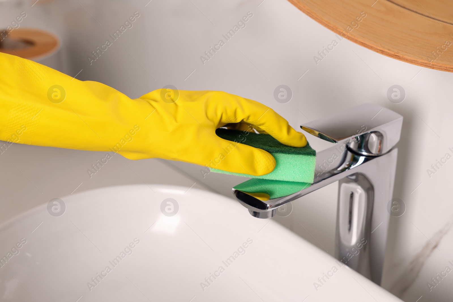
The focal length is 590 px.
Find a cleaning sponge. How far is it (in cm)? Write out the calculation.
Pixel: (282, 155)
Edges: (216, 133), (314, 170)
Apparent span = sqrt((314 - 216)**2 + (170 - 133)**2) = 105 px
Physical span ~ 9.4 cm
Distance from the camera = focal length * physical span / apparent span = 590 * 9.4 / 105 = 52.8 cm
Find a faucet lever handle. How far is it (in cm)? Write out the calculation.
Pixel: (360, 129)
Edges: (300, 127), (400, 130)
Apparent span = sqrt((400 - 300)**2 + (130 - 127)**2) = 100 px
Physical span ~ 8.9 cm
Distance from the camera = focal length * physical span / apparent span = 590 * 8.9 / 100 = 52.5 cm
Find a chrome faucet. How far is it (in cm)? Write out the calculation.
Pixel: (355, 182)
Edges: (344, 262), (360, 105)
Apparent span = sqrt((360 - 344)**2 + (262 - 105)**2) = 158 px
Physical span ~ 14.6 cm
Distance from the camera = focal length * physical span / apparent span = 590 * 14.6 / 158 = 54.5 cm
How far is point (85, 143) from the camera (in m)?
0.509
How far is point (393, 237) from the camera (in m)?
0.689
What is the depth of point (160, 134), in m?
0.514
